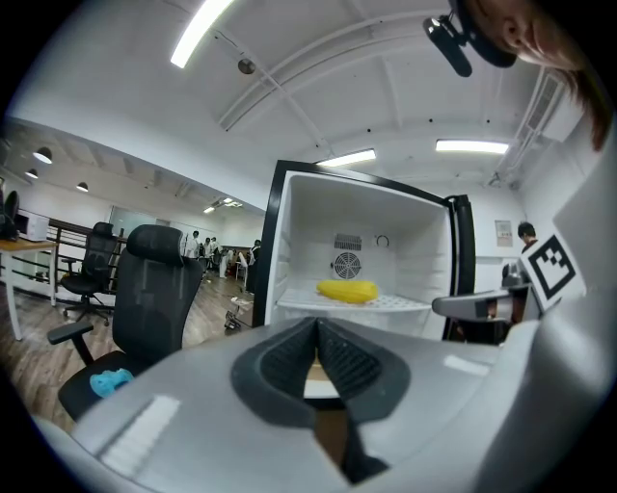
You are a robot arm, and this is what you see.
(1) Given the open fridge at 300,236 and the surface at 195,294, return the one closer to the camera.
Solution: The open fridge at 300,236
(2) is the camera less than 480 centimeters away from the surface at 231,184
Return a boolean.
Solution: True
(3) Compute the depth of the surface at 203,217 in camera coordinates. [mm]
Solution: About 4254 millimeters
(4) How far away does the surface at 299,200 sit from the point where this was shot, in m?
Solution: About 0.333 meters
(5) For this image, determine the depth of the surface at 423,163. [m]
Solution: About 2.300 meters
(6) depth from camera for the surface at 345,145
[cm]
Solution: About 242.8 centimeters
